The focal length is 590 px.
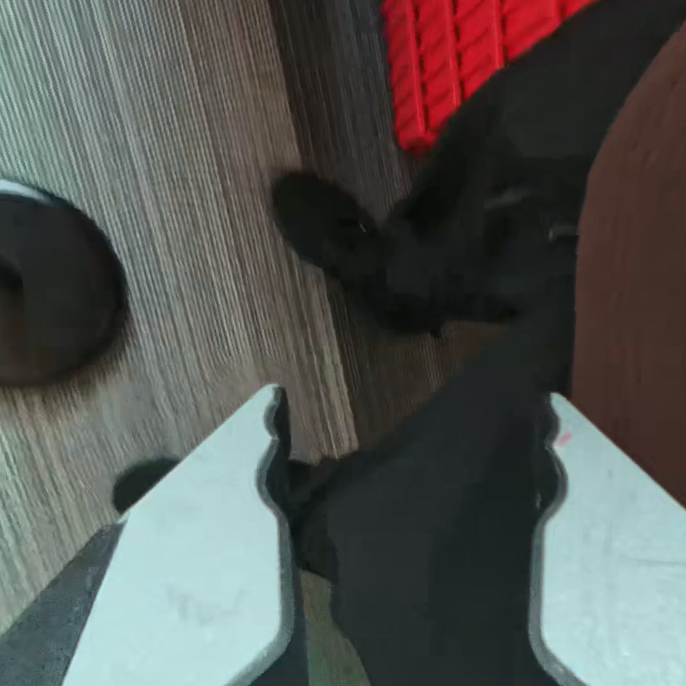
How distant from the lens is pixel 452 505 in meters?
0.252

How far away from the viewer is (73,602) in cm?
7.8

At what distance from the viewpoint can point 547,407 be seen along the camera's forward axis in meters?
0.118

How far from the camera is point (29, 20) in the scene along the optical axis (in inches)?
32.29

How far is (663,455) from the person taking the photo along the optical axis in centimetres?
15.0

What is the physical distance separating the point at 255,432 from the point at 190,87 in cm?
85.7

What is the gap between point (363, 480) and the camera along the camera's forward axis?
336 mm

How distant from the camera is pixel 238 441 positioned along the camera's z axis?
0.369 ft

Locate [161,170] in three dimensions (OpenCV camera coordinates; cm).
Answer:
(-22.9, -21.1, 86.3)

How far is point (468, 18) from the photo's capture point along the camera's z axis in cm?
78.2

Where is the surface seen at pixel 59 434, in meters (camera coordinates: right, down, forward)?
(-0.360, 0.130, 0.799)

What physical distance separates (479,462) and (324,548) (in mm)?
317

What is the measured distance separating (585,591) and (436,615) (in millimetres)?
188

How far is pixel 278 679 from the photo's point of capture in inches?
2.61

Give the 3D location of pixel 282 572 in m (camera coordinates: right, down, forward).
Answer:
(-0.008, 0.033, 0.081)
